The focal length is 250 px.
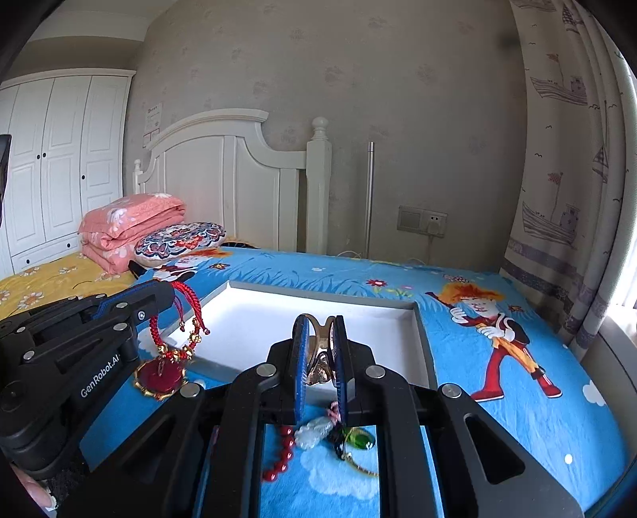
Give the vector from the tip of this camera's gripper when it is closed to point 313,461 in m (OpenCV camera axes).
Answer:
(-0.007, 0.118, 0.018)

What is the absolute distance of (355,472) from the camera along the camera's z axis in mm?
136

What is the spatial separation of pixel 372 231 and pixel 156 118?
5.487ft

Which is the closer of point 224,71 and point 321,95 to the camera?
point 321,95

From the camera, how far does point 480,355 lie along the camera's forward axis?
0.26 meters

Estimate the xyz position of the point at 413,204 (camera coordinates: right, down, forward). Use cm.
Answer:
(32.5, -20.9, 80.5)

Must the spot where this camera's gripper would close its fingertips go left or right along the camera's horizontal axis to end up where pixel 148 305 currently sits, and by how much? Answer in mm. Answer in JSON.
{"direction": "left", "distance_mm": 102}

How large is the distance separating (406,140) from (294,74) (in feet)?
1.83

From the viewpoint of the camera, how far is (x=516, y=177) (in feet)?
2.00

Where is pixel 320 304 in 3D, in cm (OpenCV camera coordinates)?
(0.0, 5.8, 35.1)

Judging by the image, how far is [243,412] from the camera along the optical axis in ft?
0.18

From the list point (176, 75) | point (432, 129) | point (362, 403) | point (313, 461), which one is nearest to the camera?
point (362, 403)

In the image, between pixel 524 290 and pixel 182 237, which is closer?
pixel 524 290

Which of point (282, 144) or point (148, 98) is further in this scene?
point (148, 98)

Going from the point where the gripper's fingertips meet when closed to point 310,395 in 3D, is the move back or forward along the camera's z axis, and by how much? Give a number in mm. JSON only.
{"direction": "forward", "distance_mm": 65}

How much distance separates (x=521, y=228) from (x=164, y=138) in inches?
68.63

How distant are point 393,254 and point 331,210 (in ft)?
0.94

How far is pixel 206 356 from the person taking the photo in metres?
0.25

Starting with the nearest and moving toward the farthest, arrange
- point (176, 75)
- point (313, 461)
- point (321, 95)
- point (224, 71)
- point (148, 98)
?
point (313, 461), point (321, 95), point (224, 71), point (176, 75), point (148, 98)

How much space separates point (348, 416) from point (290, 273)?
0.43m

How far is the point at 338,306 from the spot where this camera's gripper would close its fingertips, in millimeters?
220

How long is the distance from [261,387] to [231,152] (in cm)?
112.8

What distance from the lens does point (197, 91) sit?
40.61 inches

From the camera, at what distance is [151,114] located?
1.25 meters

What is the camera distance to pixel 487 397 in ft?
0.62

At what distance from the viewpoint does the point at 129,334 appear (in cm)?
8.1

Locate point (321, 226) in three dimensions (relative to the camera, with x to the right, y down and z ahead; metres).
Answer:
(0.002, -0.135, 0.901)
